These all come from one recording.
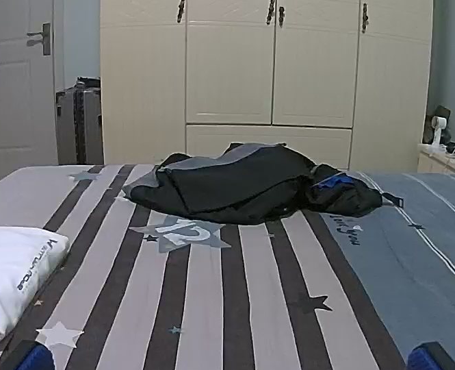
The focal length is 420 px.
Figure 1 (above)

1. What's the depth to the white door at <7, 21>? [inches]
85.0 inches.
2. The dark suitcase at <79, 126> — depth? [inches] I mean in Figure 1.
77.5 inches from the camera.
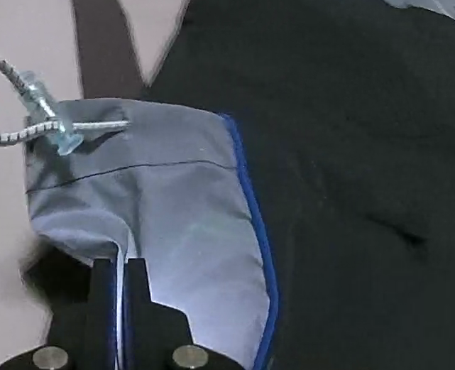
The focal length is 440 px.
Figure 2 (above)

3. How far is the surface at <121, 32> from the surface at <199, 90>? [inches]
I get 3.2 inches.
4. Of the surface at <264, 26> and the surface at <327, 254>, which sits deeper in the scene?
The surface at <264, 26> is the more distant one.
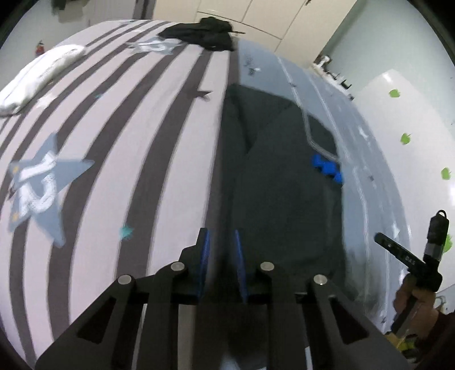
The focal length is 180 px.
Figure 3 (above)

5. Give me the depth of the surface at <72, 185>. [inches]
Approximately 7.2 inches.
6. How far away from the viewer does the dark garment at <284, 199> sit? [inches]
Its depth is about 10.4 inches.
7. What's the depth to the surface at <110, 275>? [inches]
Around 6.2 inches.
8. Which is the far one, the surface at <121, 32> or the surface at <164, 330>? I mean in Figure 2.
The surface at <121, 32> is the farther one.
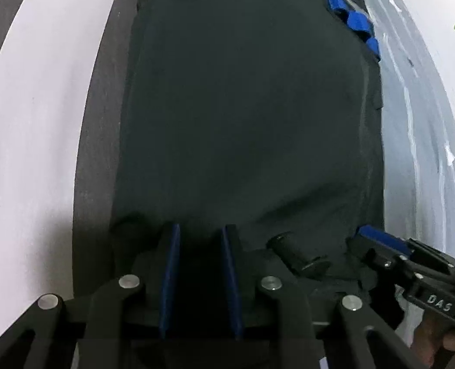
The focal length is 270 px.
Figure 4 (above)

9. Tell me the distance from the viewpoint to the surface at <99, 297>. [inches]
2.6 inches.
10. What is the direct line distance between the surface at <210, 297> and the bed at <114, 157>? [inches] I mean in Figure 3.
My estimate is 9.4 inches.
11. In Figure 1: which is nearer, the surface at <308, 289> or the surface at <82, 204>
I'd say the surface at <308, 289>.
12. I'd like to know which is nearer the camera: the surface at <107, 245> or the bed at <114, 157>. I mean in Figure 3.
The surface at <107, 245> is closer to the camera.
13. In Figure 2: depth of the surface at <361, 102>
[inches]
12.8 inches or so.
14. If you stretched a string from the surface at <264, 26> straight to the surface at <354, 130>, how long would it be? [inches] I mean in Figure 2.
It's about 4.1 inches.
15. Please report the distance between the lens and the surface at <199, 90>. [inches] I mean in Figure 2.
That's 10.8 inches.
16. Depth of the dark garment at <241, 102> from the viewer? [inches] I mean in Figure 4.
I'd say 5.7 inches.
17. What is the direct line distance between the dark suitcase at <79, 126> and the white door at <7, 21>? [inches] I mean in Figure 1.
It comes to 36.9 inches.
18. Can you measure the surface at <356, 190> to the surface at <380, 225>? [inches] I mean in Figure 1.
It's about 4.8 inches.
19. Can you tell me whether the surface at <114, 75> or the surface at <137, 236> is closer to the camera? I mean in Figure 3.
The surface at <137, 236> is the nearer one.
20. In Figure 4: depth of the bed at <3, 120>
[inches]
The camera is 3.9 inches from the bed at <3, 120>.
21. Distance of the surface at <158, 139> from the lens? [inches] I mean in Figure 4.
The depth is 4.8 inches.
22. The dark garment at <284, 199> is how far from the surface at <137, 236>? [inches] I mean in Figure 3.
I get 8.6 inches.
